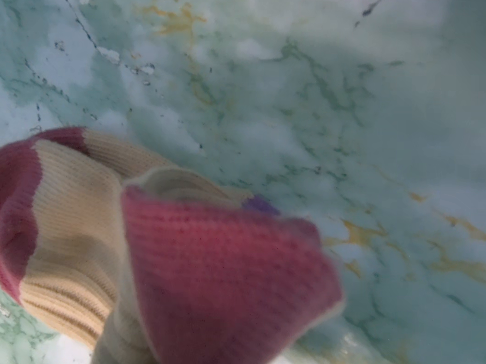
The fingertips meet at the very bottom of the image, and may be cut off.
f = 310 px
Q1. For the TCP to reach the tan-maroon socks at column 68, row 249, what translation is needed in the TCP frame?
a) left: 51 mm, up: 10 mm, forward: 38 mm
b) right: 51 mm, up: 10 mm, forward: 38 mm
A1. a

